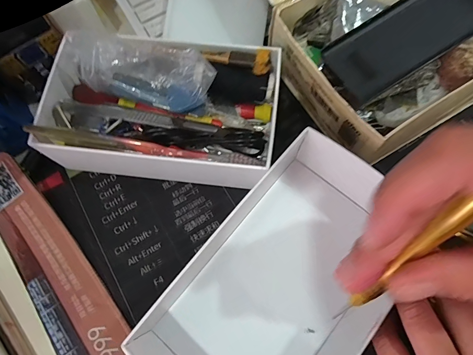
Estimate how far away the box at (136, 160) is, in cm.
24.3
